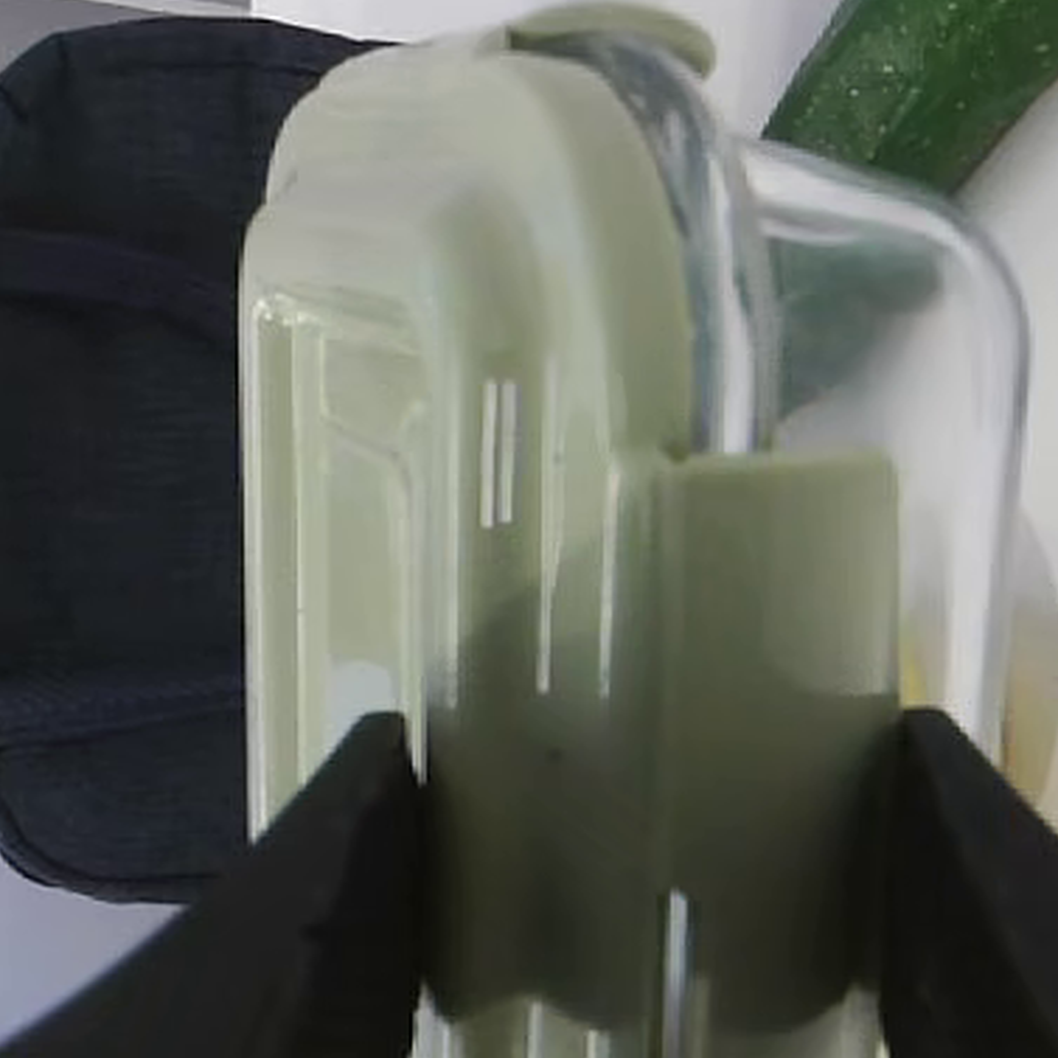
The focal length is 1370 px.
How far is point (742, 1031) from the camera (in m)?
0.10
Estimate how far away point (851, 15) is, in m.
0.28
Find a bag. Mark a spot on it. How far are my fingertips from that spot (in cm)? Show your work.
Where the fingertips would meet: at (649, 802), depth ~ 12.1 cm
Bag: at (54, 248), depth ~ 33.9 cm
Ahead = object depth - fingertip depth = 33.9 - 12.1 = 21.8 cm
Right of the fingertips ~ -14.8 cm
Down from the fingertips ~ -9.0 cm
Total distance = sqrt(ahead**2 + right**2 + down**2) = sqrt(21.8**2 + (-14.8)**2 + (-9.0)**2) = 27.8 cm
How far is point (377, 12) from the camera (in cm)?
62.0
